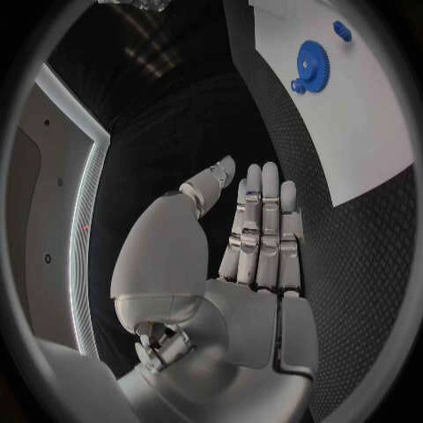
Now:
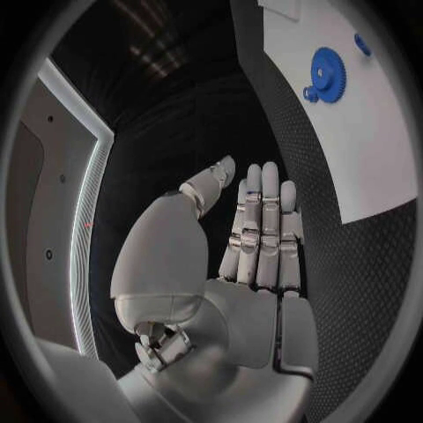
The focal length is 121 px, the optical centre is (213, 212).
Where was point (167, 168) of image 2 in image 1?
[164, 168]
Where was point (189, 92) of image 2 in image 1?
[185, 91]
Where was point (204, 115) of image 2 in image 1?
[199, 114]
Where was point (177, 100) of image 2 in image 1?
[173, 101]
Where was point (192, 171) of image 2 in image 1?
[190, 171]
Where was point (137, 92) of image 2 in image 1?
[133, 94]
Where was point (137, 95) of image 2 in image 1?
[133, 97]
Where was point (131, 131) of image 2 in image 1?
[128, 133]
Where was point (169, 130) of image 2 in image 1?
[165, 130]
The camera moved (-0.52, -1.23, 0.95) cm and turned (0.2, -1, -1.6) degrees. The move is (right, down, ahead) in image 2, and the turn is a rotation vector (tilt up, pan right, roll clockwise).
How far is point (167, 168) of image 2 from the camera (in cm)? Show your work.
Match in image 1: (164, 168)
Lens distortion: too large to triangulate
Estimated depth: about 88.5 cm
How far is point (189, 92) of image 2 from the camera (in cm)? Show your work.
Match in image 1: (185, 91)
Lens distortion: too large to triangulate
Estimated depth: about 99.7 cm
